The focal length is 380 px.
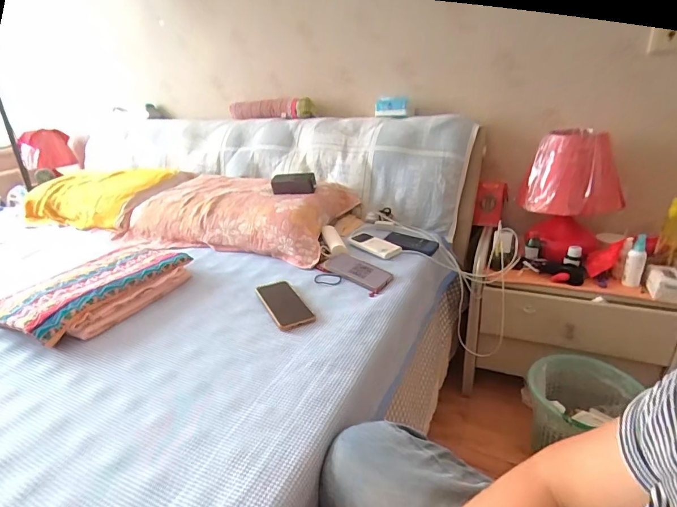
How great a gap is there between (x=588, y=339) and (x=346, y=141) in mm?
916

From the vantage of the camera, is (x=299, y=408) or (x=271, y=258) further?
(x=271, y=258)

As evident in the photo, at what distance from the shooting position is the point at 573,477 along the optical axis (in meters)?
0.316

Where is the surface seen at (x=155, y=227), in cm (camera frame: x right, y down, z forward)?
(-56.6, -8.0, 117.7)

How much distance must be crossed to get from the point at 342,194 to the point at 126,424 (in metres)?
0.826

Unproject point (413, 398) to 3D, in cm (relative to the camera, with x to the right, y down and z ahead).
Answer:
(16.4, 31.8, 83.5)

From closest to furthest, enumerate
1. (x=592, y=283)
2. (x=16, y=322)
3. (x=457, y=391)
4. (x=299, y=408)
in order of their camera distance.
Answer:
(x=299, y=408) → (x=16, y=322) → (x=592, y=283) → (x=457, y=391)

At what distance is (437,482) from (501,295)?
0.714m

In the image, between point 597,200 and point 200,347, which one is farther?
point 597,200

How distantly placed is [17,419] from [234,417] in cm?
32.1

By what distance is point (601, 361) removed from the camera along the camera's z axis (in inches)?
38.46

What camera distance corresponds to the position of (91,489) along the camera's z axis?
0.464 metres

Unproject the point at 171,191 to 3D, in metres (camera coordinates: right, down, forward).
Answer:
(-0.554, -0.206, 1.266)

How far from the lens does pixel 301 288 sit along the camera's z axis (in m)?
0.871

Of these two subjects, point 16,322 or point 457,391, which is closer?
point 16,322

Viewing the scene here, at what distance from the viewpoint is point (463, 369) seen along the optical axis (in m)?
1.199

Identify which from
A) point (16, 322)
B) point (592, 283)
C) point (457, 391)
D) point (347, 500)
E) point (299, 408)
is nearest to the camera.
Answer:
point (347, 500)

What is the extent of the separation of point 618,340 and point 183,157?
5.416 feet

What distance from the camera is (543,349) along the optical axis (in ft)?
3.445

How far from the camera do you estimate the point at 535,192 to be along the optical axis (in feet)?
3.525

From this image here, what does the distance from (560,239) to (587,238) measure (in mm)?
107

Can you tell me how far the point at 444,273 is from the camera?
1029mm

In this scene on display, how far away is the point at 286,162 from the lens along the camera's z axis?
139.1 cm
